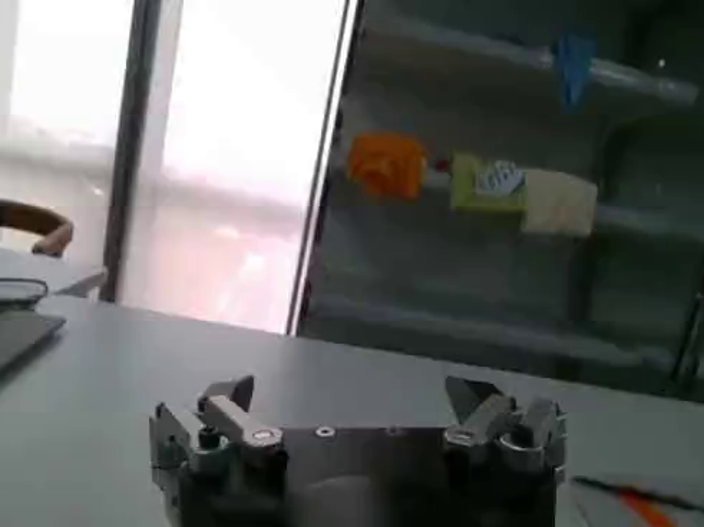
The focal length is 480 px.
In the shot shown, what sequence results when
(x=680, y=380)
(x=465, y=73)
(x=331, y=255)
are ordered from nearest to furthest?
(x=680, y=380) → (x=465, y=73) → (x=331, y=255)

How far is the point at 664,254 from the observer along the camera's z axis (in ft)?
5.371

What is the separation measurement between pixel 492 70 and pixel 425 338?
2.737 ft

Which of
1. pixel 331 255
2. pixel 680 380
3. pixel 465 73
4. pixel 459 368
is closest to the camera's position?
pixel 459 368

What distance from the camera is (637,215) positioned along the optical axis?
4.178ft

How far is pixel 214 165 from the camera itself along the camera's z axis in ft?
5.530

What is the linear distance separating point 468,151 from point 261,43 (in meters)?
0.805

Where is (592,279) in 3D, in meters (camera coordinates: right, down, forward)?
(0.791, 0.055, 1.604)

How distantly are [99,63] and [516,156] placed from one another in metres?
1.486

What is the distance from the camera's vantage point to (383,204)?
1.548 m

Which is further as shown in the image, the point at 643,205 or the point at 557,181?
the point at 643,205

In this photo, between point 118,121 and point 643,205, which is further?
point 118,121

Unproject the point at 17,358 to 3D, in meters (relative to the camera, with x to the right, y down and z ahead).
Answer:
(-0.297, 0.085, 0.398)

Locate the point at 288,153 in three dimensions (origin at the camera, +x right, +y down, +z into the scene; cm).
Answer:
(-22.8, -39.2, 168.7)

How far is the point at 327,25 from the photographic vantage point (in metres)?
1.634

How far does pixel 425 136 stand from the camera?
61.33 inches

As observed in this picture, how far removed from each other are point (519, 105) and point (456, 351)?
83.1 centimetres

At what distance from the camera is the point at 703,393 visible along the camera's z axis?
1714 millimetres

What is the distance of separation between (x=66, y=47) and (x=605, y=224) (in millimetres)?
1832

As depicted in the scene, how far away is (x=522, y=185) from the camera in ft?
3.958

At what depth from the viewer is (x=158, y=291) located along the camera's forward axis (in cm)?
173.0

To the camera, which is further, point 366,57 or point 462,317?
point 366,57

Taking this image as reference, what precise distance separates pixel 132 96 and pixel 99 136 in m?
0.193
